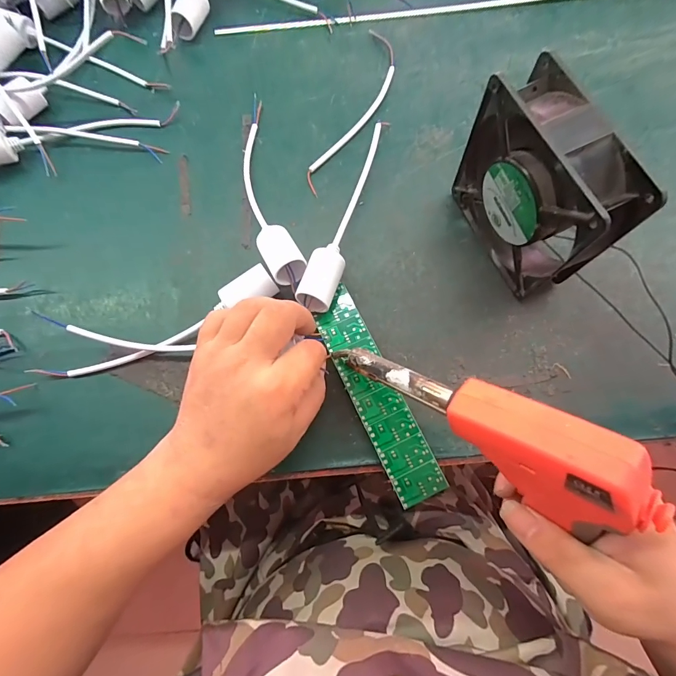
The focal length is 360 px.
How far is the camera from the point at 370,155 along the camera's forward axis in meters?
0.330

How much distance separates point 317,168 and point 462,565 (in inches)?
14.30

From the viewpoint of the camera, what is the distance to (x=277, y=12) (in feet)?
1.312

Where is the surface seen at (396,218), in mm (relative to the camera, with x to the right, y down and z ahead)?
(53, -110, 334)

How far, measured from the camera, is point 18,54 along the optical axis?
380 mm

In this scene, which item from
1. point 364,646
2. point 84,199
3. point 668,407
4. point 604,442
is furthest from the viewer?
point 84,199

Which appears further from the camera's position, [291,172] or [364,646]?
[291,172]

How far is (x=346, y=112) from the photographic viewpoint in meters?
0.364

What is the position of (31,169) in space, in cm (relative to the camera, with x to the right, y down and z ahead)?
(-30.6, -16.9, 36.3)

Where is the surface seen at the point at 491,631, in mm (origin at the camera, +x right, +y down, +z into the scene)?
(100, 191, 236)

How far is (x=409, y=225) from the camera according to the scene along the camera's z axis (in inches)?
13.06

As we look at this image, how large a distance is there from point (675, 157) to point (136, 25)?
0.568 metres

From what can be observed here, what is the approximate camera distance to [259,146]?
0.356 meters

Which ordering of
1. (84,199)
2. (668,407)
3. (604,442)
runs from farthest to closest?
(84,199), (668,407), (604,442)

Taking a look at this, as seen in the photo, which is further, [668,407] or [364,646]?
[668,407]

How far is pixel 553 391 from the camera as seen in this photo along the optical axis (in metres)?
0.287

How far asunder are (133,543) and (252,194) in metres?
0.281

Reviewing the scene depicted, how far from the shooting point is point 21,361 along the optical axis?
1.005ft

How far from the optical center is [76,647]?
0.216 m

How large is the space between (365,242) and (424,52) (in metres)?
0.232

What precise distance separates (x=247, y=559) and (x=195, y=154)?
1.346 feet

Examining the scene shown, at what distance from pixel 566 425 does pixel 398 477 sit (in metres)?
0.128

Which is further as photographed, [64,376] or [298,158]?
[298,158]
